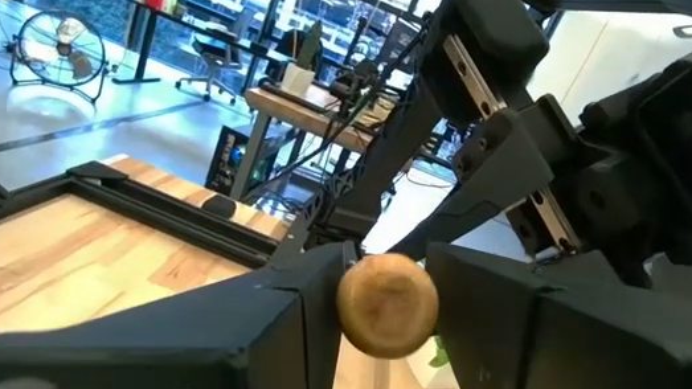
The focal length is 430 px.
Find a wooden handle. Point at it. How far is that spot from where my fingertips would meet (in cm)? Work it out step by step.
Where the fingertips would meet: pixel (388, 264), depth: about 11.0 cm
Wooden handle: pixel (388, 302), depth: about 8.2 cm
Ahead = object depth - fingertip depth = 8.2 - 11.0 = -2.8 cm
Right of the fingertips: about -0.2 cm
Down from the fingertips: about 0.2 cm
Total distance = sqrt(ahead^2 + right^2 + down^2) = sqrt((-2.8)^2 + (-0.2)^2 + 0.2^2) = 2.8 cm
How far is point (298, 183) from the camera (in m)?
3.08
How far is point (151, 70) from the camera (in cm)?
472.7
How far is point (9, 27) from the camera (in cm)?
408.3
